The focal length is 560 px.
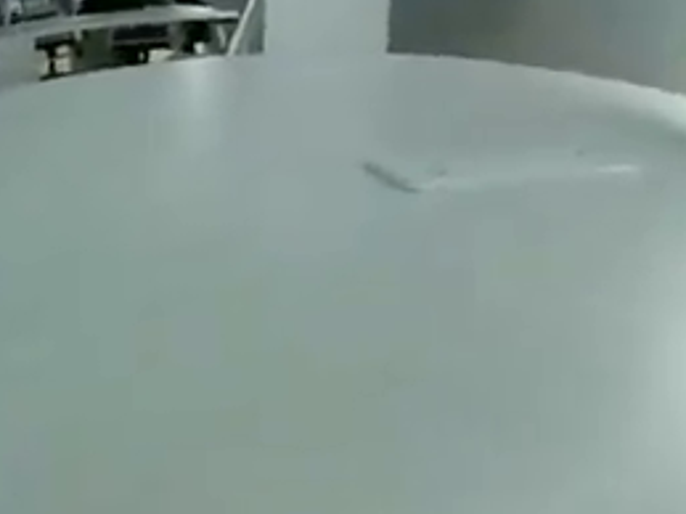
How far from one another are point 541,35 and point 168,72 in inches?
100.28

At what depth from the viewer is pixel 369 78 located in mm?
702

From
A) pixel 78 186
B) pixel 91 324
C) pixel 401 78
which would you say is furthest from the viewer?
pixel 401 78

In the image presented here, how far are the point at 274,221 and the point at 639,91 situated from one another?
4.061ft

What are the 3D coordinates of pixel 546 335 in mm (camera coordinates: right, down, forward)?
(89, 30, 232)

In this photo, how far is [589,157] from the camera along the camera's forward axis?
0.51 m

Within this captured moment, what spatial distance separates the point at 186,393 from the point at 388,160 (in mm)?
270

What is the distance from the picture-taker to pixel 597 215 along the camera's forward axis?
368 millimetres

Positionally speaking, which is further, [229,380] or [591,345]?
[591,345]

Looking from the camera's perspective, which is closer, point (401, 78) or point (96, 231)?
point (96, 231)

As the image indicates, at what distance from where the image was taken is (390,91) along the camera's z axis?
0.64 meters

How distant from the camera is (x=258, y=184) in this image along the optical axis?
34.6cm

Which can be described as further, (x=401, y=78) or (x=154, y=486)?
(x=401, y=78)

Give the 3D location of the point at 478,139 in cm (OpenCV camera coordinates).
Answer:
(12.4, -10.9, 49.6)

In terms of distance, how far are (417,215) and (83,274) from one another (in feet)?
0.61

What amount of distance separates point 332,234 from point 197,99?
1.093 ft

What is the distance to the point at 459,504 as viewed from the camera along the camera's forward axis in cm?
14.9

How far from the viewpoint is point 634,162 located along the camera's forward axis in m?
0.53

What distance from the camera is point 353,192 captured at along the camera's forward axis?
34.6cm

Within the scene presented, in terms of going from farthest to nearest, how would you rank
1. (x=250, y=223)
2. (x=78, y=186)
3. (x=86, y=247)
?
(x=78, y=186) → (x=250, y=223) → (x=86, y=247)

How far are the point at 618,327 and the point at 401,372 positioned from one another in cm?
12.1

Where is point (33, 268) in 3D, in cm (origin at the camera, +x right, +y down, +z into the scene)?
(-14.8, 0.1, 24.2)

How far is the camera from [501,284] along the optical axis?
26.4 centimetres
